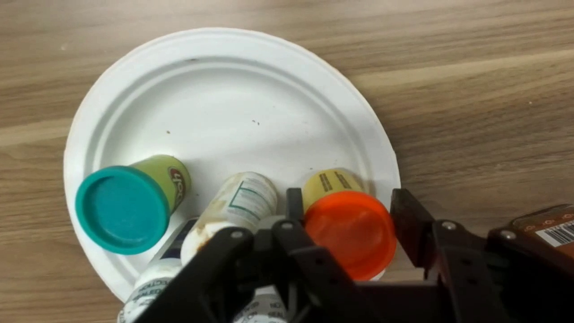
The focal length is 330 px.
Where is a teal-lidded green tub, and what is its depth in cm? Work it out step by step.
Position in the image: (122, 210)
Edges: (125, 166), (146, 250)
Size in the image = √((146 - 125)² + (250 - 166)²) = 87 px
Real size ≈ 4.8 cm
Distance = focal length × real size / size in the image = 330 × 4.8 / 87 = 18.2 cm
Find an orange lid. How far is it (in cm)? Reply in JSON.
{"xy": [350, 233], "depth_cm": 16.0}
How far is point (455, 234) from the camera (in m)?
0.12
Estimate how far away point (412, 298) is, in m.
0.09
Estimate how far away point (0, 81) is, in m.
0.22
